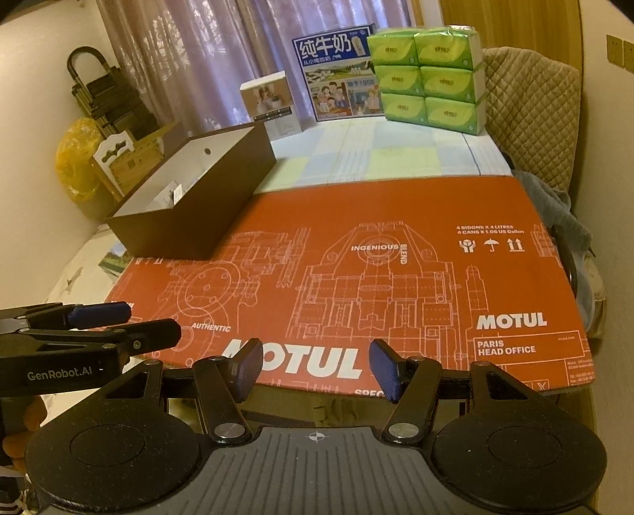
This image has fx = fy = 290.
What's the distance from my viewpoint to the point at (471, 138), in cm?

About 56.8 cm.

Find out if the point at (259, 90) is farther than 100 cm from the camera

Nope.

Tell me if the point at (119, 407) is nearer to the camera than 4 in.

Yep.

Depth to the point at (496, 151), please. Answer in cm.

About 51.2 cm.

